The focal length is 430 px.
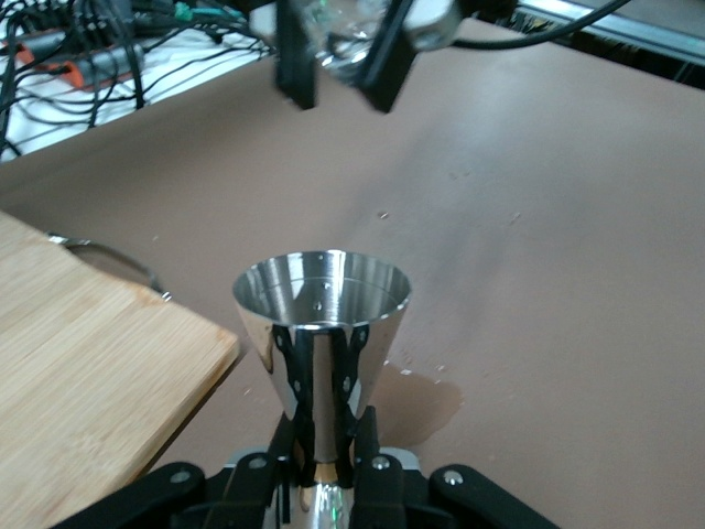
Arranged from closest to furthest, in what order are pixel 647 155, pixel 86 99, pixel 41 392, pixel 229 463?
pixel 229 463 → pixel 41 392 → pixel 86 99 → pixel 647 155

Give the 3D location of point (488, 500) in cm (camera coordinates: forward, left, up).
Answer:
(10.0, -3.1, -5.5)

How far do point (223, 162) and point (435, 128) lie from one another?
0.288 meters

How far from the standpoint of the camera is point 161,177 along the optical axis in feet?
1.319

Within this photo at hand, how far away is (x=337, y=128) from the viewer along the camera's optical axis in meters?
0.526

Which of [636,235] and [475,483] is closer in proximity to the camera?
[475,483]

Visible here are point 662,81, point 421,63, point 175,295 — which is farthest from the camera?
point 662,81

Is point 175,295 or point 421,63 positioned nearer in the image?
point 175,295

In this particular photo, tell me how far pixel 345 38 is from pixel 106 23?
0.525 meters

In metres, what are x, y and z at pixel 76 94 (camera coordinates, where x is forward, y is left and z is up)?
(0.501, 0.331, 0.207)

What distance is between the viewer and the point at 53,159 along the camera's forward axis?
15.61 inches

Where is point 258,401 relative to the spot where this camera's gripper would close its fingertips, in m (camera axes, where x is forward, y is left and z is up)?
(0.096, 0.050, -0.019)

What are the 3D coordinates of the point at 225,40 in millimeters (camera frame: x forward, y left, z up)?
(689, 213, 372)

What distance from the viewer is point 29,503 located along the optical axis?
191 mm

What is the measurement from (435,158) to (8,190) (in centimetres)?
42.3

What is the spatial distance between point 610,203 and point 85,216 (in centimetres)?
54.4

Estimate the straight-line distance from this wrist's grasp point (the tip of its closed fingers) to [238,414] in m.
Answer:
0.109

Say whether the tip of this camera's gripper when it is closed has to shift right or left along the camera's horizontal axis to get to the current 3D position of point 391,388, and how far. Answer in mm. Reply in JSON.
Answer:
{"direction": "right", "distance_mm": 34}

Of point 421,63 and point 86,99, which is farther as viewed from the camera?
point 421,63

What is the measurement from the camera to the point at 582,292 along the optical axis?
37.8 cm

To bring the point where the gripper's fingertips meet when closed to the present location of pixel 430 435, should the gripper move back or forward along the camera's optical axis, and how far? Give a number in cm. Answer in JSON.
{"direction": "forward", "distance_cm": 9.8}

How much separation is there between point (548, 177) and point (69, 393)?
20.35 inches

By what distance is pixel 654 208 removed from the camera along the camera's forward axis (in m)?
0.505

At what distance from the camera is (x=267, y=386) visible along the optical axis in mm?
268

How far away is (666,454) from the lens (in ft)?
0.907

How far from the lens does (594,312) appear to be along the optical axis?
362mm

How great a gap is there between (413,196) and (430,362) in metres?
0.202
